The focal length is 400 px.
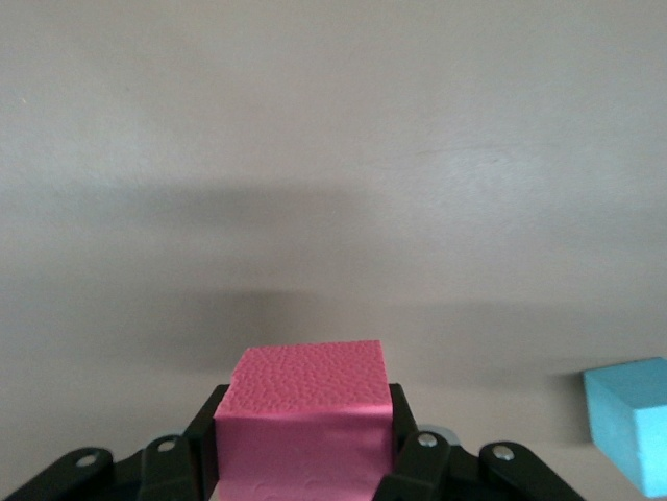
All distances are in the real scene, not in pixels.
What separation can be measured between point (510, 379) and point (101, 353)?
12.67 inches

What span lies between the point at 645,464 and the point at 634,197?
17.6 cm

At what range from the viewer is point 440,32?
10.76 inches

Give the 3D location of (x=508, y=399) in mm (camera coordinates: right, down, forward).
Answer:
(133, 114, 311)

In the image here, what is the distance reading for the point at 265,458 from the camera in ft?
0.436

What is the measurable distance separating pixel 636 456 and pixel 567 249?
0.458 ft

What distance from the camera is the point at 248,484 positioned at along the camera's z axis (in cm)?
13.3

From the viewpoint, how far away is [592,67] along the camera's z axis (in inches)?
10.72

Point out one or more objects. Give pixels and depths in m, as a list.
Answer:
- red foam cube (301, 423): 0.132 m
- small light blue foam cube (632, 416): 0.255 m

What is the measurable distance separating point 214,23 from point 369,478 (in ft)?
0.960

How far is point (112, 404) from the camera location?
32.6 centimetres

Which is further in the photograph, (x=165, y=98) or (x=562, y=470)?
(x=562, y=470)

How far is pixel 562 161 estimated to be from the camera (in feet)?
0.927

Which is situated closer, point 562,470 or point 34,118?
point 34,118

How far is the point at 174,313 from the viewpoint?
12.27 inches

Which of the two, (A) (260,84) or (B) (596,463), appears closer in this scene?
(A) (260,84)

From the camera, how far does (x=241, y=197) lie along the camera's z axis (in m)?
0.296

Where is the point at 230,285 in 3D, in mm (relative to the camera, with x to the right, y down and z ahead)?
(-80, 25, 306)
